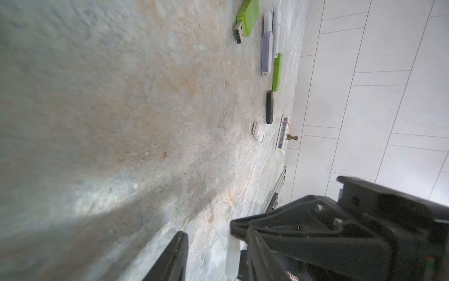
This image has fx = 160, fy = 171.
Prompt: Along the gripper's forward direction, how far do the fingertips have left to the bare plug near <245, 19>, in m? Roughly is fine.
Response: 0.11

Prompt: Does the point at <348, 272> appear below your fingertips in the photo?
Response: yes

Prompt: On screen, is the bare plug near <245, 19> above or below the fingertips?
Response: above

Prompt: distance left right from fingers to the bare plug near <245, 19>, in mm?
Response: right: 23

